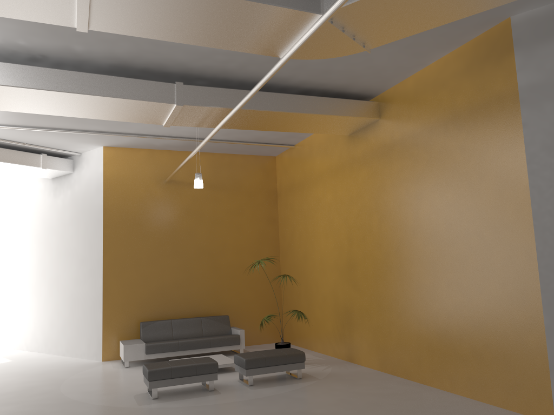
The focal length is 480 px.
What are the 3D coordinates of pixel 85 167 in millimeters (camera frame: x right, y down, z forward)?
(-4260, -898, 10686)

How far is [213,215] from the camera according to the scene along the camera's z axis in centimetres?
1109

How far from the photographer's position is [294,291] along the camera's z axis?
10851mm

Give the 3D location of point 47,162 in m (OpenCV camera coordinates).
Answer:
(-5.03, -0.98, 10.51)

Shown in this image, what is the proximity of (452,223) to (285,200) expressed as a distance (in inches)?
214

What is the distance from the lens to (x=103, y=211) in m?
10.2

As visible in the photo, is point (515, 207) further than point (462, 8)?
Yes

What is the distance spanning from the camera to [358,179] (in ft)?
27.7

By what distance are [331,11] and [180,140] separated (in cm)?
650

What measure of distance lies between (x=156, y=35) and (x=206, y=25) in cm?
55

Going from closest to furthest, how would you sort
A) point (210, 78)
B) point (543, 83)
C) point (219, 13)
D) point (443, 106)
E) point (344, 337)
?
point (219, 13)
point (543, 83)
point (443, 106)
point (210, 78)
point (344, 337)

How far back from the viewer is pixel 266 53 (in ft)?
17.5

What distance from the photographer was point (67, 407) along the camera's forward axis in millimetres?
6431

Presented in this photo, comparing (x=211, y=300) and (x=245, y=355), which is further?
(x=211, y=300)

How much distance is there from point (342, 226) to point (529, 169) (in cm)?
403

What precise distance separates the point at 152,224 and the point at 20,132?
314 cm

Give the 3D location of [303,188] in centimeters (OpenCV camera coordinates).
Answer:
(57, -42, 1048)

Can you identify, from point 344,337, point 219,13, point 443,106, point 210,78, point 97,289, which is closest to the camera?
point 219,13

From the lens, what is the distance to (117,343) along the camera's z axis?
32.5ft

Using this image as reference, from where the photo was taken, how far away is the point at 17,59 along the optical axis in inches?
240

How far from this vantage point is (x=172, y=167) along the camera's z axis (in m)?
10.9

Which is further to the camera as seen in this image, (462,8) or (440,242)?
(440,242)

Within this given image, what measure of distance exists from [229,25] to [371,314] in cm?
531
